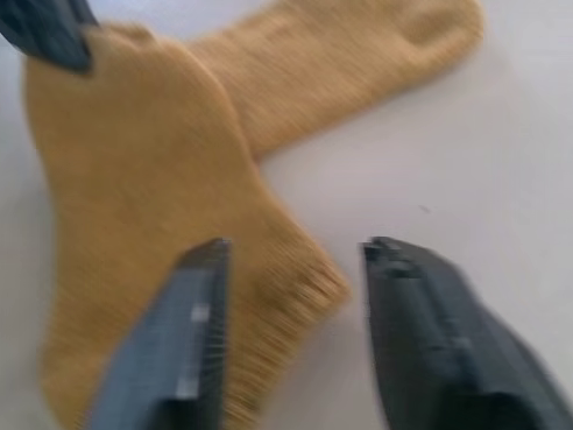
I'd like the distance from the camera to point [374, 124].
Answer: 17.7 centimetres.
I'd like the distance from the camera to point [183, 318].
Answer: 6.6 centimetres.
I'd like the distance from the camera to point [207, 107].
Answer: 14.4 centimetres.
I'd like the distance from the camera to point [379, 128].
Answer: 17.6 centimetres.
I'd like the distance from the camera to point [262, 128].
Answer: 17.0 centimetres.
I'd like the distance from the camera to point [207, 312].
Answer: 6.8 centimetres.
